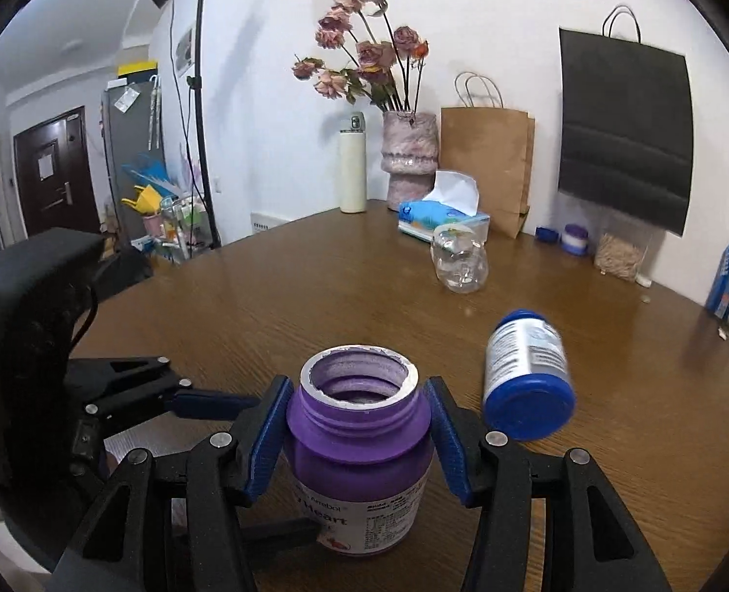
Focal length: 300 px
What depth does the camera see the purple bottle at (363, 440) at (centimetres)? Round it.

9 cm

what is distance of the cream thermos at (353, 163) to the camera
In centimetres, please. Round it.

61 cm

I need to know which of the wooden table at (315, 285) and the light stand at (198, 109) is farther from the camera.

the light stand

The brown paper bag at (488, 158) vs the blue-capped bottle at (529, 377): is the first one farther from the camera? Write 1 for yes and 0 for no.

1

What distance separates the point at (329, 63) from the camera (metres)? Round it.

0.71 m

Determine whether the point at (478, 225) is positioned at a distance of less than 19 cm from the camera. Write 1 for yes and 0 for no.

0

